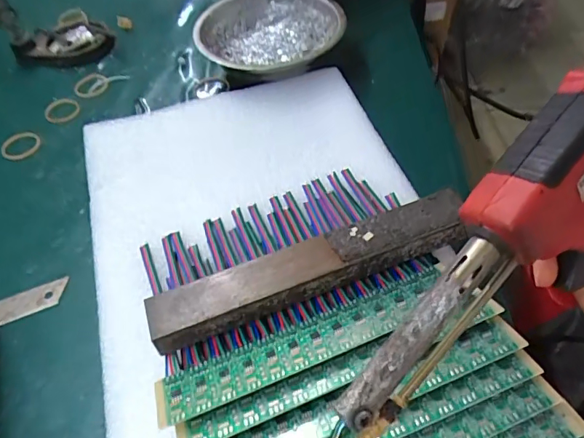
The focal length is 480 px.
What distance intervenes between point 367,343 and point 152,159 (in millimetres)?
208

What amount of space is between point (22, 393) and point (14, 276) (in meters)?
0.085

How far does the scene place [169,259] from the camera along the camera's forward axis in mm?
297

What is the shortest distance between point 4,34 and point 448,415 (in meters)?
0.531

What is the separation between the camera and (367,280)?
266 mm

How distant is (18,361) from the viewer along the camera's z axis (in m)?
0.282

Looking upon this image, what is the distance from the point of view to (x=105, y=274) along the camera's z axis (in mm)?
294

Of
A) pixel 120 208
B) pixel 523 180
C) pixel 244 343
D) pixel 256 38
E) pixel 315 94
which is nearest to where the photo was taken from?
pixel 523 180

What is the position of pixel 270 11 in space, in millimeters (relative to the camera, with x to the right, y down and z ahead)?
(-20, -197, 453)

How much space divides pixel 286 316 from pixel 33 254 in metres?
0.191

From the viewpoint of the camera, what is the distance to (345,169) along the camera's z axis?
0.328 m

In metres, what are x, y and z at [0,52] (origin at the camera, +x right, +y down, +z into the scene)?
(-0.306, -0.175, 0.505)

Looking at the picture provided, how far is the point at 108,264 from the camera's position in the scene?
0.299 metres

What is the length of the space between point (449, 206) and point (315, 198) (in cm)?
8.9

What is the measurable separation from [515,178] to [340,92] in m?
0.233

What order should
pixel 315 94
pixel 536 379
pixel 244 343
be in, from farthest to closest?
1. pixel 315 94
2. pixel 244 343
3. pixel 536 379

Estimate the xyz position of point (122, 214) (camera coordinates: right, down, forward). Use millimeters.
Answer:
(-114, -3, 322)

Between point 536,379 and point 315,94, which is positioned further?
point 315,94

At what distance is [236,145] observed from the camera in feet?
1.144

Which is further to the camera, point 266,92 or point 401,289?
point 266,92

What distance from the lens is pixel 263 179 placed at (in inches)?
12.94

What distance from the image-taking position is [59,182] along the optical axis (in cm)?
37.3

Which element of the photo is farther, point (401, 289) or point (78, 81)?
point (78, 81)
